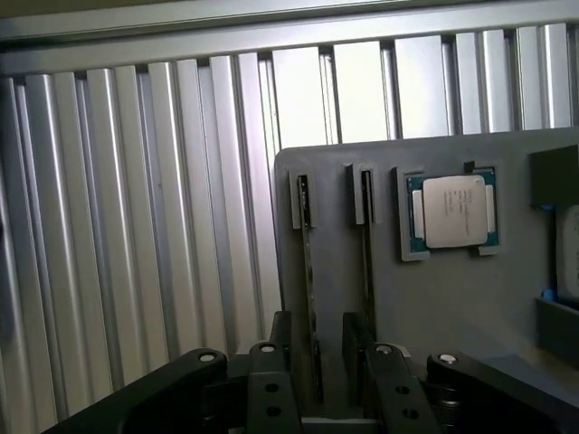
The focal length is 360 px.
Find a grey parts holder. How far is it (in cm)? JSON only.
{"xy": [461, 300], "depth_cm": 22.7}
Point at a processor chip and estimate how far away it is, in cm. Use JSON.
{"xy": [455, 210], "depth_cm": 21.1}
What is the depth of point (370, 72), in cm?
23.1
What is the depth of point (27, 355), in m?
0.238
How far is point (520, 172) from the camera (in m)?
0.224
